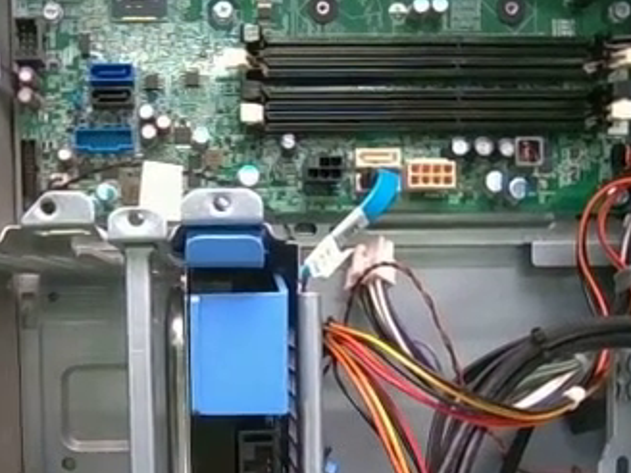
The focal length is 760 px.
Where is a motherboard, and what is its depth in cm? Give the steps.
Position in the image: (281, 35)
Edges: (16, 46), (622, 46)
Size in pixels = 622 - 16 = 606 px
True size ≈ 23.1 cm
Distance from the camera = focal length · true size / size in pixels = 760 · 23.1 / 606 = 29.0 cm
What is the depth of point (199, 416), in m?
0.166
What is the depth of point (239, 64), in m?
0.289
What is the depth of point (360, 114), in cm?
29.5
